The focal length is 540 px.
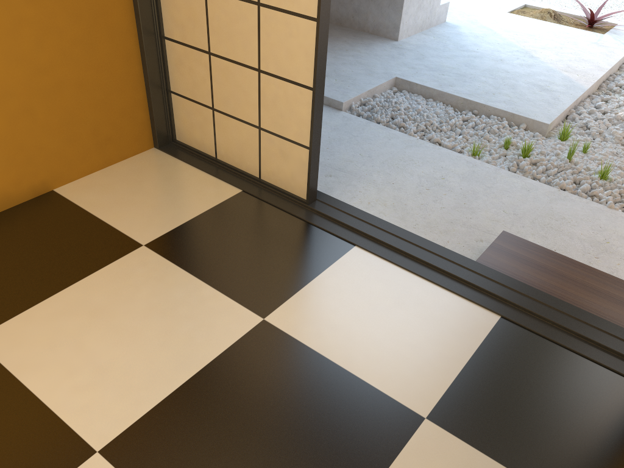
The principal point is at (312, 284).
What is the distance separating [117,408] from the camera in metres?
1.62

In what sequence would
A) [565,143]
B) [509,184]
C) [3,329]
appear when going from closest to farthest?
1. [3,329]
2. [509,184]
3. [565,143]

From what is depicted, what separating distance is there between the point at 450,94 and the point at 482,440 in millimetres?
3000

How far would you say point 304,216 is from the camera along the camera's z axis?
2.45 metres

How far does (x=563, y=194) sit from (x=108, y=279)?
8.00ft

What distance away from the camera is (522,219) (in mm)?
2794

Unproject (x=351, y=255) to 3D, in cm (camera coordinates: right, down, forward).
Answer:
(17, -13, 226)

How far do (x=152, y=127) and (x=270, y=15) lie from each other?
0.98 metres

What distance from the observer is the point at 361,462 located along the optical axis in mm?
1529

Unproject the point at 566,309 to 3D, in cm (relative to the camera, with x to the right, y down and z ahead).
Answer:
(98, 9, 207)

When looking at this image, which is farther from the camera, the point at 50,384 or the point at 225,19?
the point at 225,19

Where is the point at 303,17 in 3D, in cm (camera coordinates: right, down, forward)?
(-3, -101, 203)

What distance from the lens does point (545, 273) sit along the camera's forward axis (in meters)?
2.29

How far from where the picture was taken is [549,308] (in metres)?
2.05

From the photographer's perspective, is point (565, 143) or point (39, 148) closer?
point (39, 148)

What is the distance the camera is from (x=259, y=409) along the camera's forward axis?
164cm

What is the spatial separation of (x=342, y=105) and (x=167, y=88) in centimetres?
138

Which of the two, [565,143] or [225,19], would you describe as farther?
[565,143]

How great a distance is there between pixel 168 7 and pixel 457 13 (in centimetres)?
419

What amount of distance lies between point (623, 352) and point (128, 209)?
6.80 feet

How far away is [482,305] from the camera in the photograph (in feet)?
6.75

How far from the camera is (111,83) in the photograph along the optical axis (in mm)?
2508

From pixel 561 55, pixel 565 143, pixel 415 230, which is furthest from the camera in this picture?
pixel 561 55
